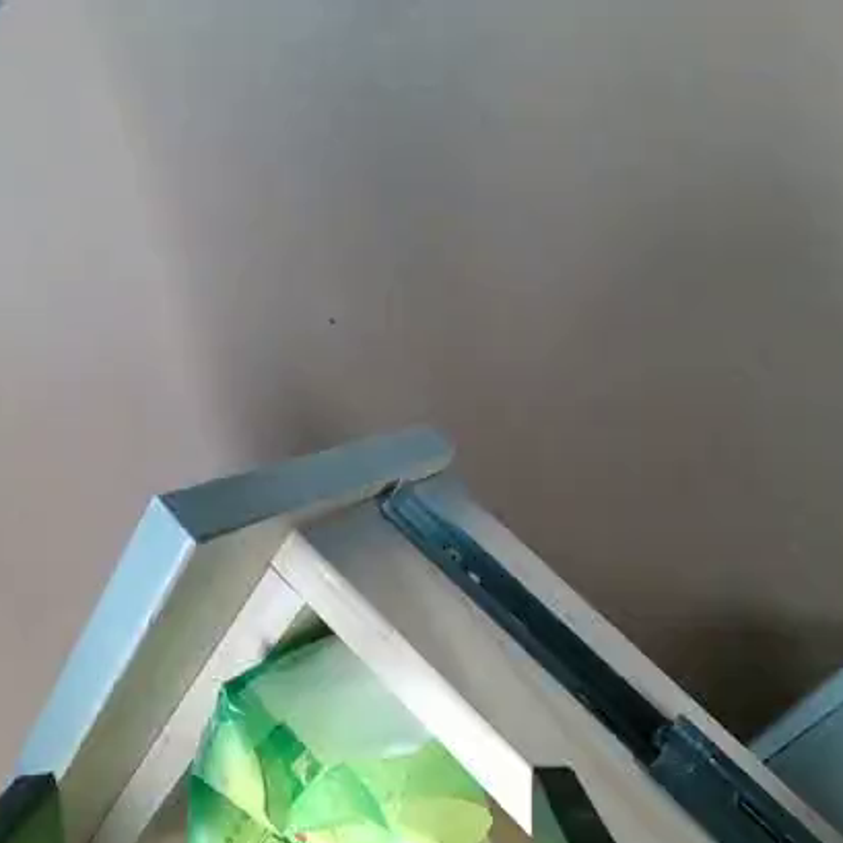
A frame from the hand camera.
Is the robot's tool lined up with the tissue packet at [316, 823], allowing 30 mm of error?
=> no
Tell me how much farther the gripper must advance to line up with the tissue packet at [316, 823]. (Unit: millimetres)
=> 56 mm
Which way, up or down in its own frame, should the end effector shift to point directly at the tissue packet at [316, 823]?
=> down
